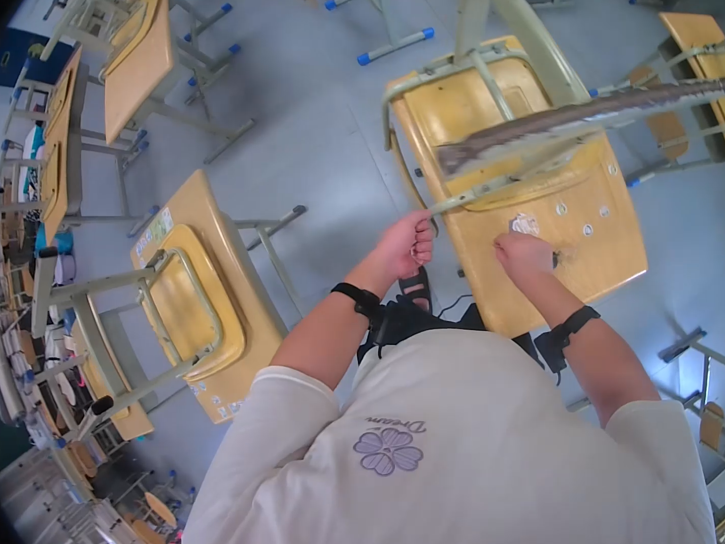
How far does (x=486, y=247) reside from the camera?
555 mm

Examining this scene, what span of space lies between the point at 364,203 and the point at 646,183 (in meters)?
1.459

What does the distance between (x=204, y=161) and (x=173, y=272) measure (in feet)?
3.729

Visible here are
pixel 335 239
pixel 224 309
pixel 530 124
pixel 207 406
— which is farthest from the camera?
pixel 335 239

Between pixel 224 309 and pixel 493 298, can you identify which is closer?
pixel 493 298

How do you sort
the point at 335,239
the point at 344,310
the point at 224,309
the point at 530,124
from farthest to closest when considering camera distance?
1. the point at 335,239
2. the point at 224,309
3. the point at 344,310
4. the point at 530,124

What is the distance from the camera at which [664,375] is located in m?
1.229

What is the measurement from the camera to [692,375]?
108.5 centimetres

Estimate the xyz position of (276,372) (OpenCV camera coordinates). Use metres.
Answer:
(-0.101, 0.112, 0.335)

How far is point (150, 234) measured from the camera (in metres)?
0.738

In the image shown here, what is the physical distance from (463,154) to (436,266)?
1240 mm

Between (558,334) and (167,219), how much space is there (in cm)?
90.8

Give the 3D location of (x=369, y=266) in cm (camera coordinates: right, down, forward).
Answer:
(1.1, -0.8, 46.2)

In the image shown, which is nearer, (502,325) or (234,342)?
(502,325)

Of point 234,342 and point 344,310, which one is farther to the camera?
point 234,342

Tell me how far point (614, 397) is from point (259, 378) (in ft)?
1.445

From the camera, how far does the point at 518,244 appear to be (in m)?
0.458

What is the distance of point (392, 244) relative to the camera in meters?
0.483

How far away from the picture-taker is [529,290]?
1.438 ft

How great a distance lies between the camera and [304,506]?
161 mm

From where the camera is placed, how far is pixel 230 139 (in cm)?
151.2

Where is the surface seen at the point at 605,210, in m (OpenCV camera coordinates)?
(0.493, -0.131, 0.491)

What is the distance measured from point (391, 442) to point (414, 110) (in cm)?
55.6
